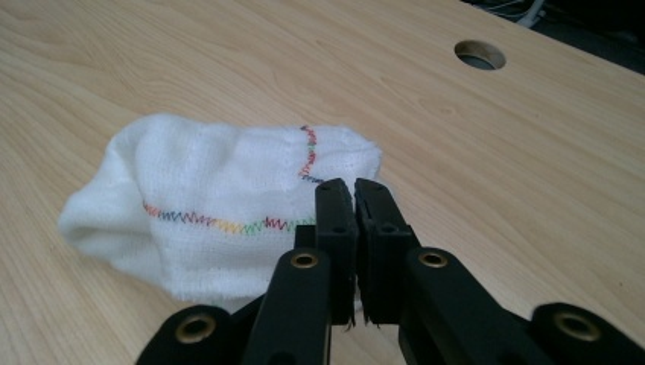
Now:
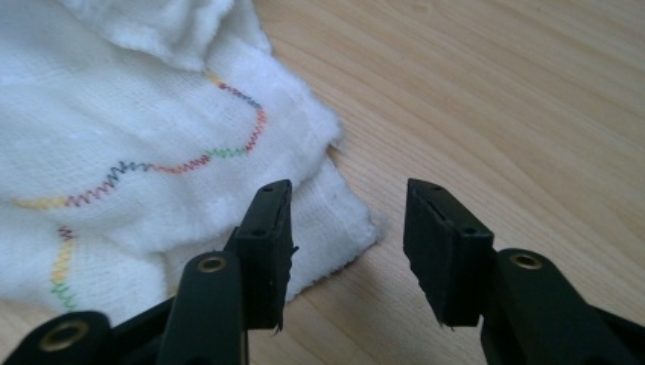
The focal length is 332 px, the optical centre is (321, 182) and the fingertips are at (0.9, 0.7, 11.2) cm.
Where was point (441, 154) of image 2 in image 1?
[461, 219]
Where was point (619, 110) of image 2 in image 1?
[600, 195]
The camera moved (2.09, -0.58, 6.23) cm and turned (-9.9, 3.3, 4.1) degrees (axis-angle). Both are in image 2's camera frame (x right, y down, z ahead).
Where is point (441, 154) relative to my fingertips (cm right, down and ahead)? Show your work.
In image 1: (461, 219)
Lens distortion: small
With the camera's turn undone = (461, 219) rotated by (9.9, -3.3, -4.1) degrees = (439, 152)
Shift in x = 439 - 441 = -2 px, too small to triangulate
Depth by eye: about 15.4 cm
Right of the camera = (x - centre x) * depth / focal length = (441 - 321) * 15.4 / 332 = 5.6 cm
Down from the camera = (y - centre y) * depth / focal length = (154 - 182) * 15.4 / 332 = -1.3 cm
From the fingertips = (right, down, depth) - fingertips = (5.6, -1.3, 15.4) - (0.9, 0.7, 11.2) = (4.7, -2.0, 4.2) cm
Would closing now pinch that exact spot? no
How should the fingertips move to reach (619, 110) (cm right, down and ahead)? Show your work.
In image 1: (600, 195)
Lens distortion: small
With the camera's turn undone = (600, 195) rotated by (9.9, -3.3, -4.1) degrees = (570, 119)
Shift in x = 570 - 619 = -49 px
Pixels from centre = 570 - 321 = 249 px
Depth = (focal length * move right - pixels from centre * move ahead) / shift = (332 * 2.09 - 249 * 6.23) / (-49) = (693.88 - 1551.27) / (-49) = -857.39 / (-49) = 17.5 cm
Right of the camera: about 15.9 cm
Down from the camera: about -3.8 cm
From the fingertips = (right, down, depth) - fingertips = (15.9, -3.8, 17.5) - (0.9, 0.7, 11.2) = (15.0, -4.5, 6.3) cm
Would closing now pinch that exact spot? no
